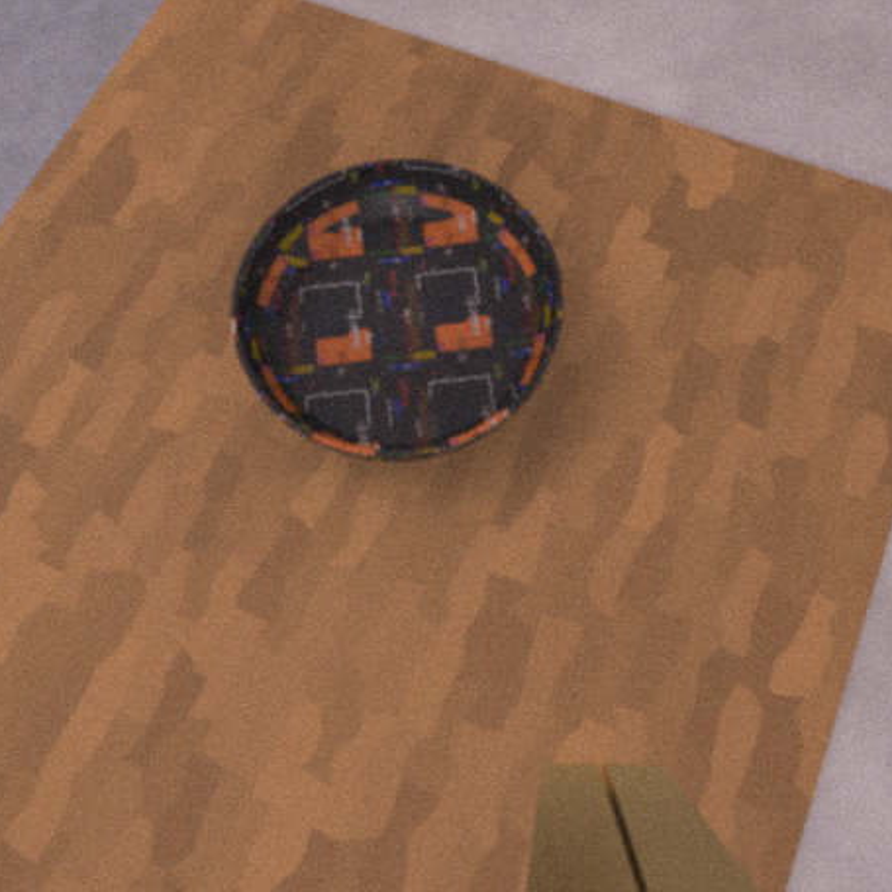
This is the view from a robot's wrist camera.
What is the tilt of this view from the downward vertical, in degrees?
18
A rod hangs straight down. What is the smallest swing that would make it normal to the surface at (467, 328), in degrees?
0
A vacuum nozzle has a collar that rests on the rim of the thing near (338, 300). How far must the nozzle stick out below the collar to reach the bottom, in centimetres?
2.4
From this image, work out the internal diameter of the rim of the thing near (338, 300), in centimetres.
12.7
